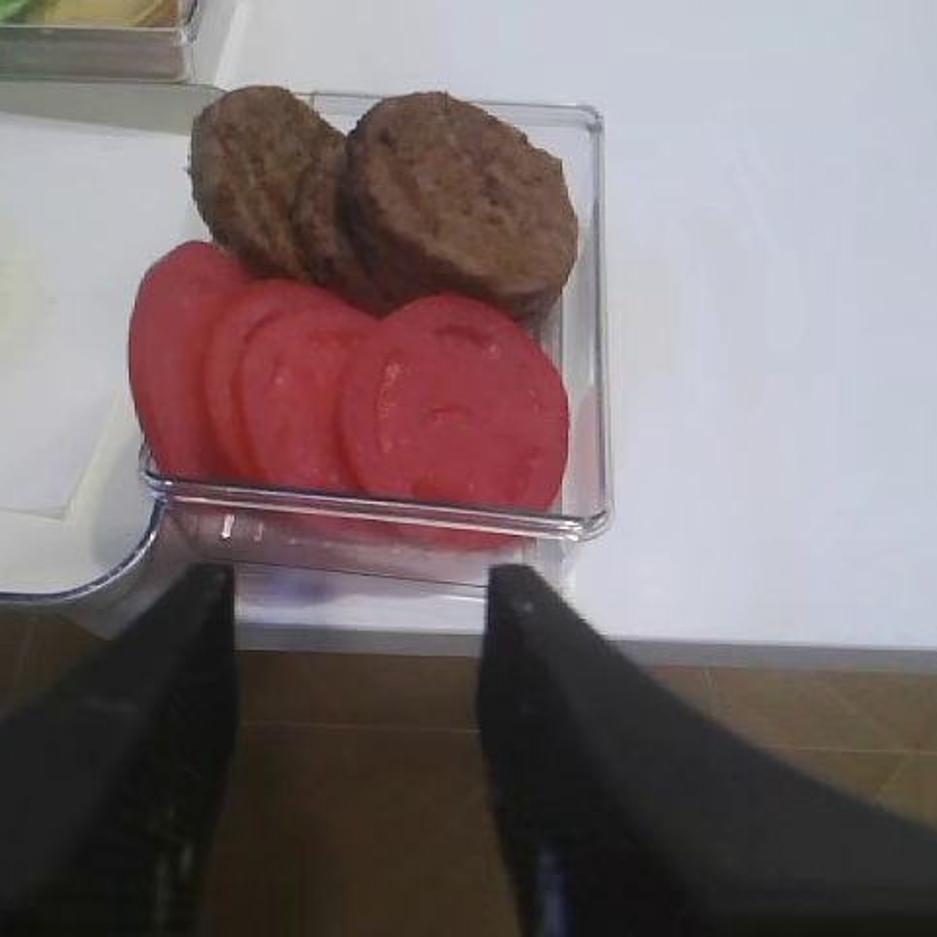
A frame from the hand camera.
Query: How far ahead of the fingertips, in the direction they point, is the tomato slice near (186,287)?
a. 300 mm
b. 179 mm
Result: b.
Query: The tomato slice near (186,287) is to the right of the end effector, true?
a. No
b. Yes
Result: a.
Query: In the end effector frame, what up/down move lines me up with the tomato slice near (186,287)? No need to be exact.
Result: 5 mm up
